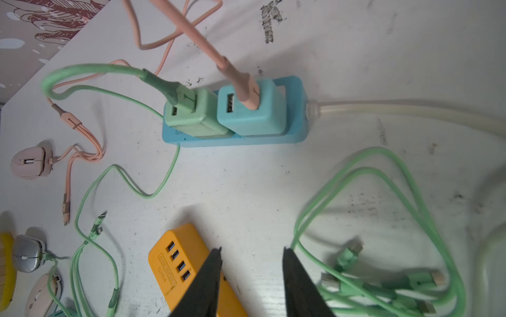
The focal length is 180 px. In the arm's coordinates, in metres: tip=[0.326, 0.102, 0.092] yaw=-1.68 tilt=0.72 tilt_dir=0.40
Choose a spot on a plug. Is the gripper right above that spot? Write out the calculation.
Plug: at (264, 121)
Going straight down, the gripper lands at: (287, 226)
Offset right in the image ~ 0.004 m
Offset up in the image ~ 0.073 m
Image right, in the arm's axes = (cos(yaw), sin(yaw)) = (cos(-1.68), sin(-1.68)) = (-0.109, -0.994)
Image up, in the arm's axes = (-sin(yaw), cos(yaw)) = (0.994, -0.109)
Move = offset right * image right + offset up * image up = 0.004 * (-0.109, -0.994) + 0.073 * (0.994, -0.109) = (0.072, -0.012) m
Target = tip + move = (0.326, 0.102) + (0.072, -0.012) = (0.398, 0.090) m
Length of the move = sqrt(0.072**2 + (-0.012)**2) = 0.073 m
Lined up (within 0.02 m)? 0.073 >= 0.02, so no
